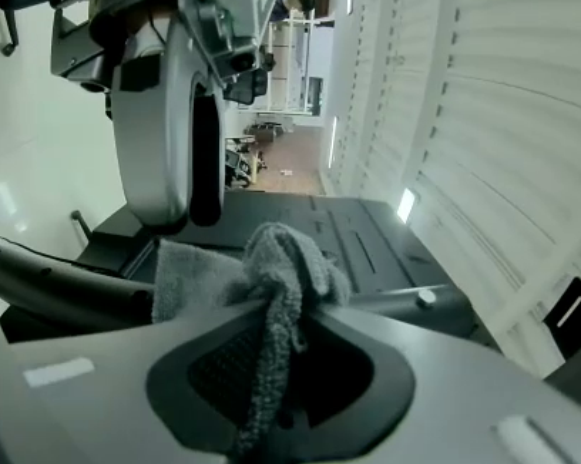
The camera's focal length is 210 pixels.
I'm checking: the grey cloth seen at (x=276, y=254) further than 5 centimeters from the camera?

Yes.

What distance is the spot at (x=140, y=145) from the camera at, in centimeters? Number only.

7.0

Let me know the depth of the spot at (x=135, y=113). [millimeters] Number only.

67

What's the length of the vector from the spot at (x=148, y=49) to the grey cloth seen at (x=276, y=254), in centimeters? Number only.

11.5

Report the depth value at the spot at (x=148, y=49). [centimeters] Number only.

6.4

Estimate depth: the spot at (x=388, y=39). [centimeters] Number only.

232.1

